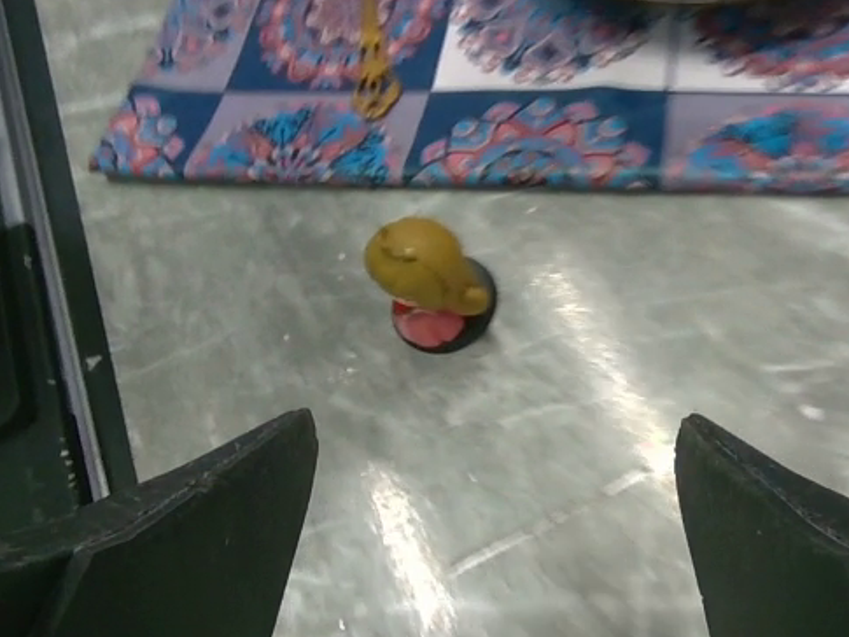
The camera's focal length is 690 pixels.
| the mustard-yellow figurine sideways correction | 21 millimetres left. |
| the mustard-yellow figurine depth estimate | 254 millimetres. |
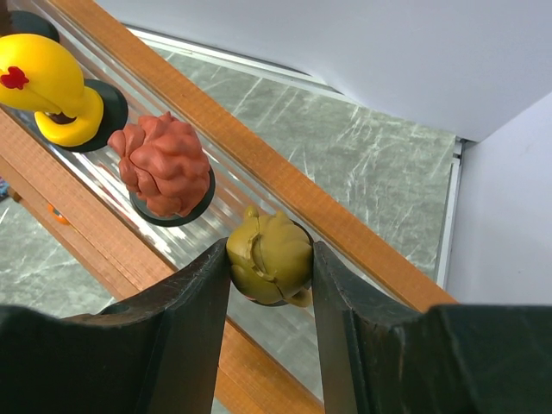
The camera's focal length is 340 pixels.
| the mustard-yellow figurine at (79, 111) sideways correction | 97 millimetres left. |
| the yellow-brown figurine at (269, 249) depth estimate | 116 millimetres. |
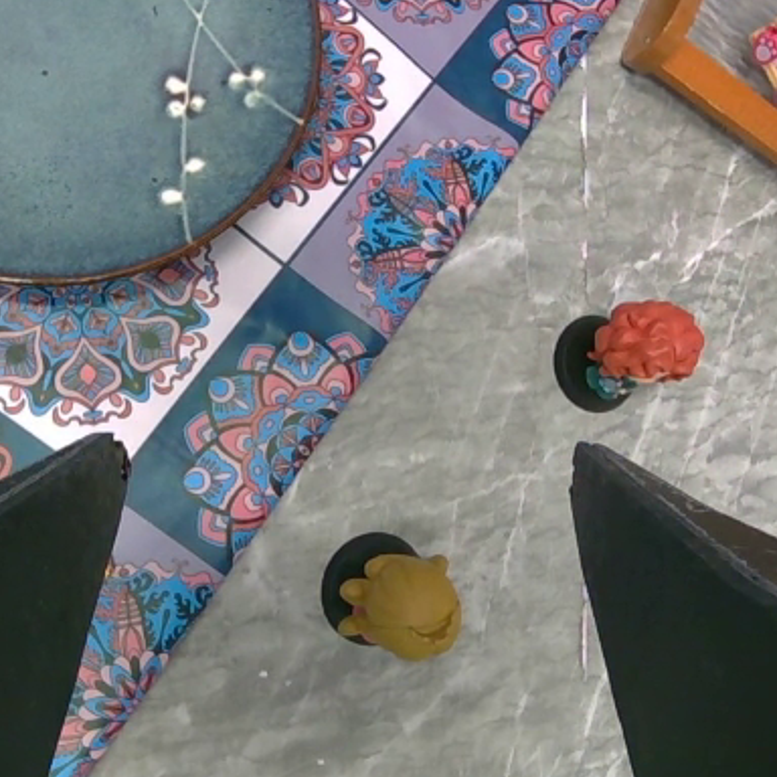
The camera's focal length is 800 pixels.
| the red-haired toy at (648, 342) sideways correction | 118 millimetres right. |
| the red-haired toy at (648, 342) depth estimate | 332 millimetres. |
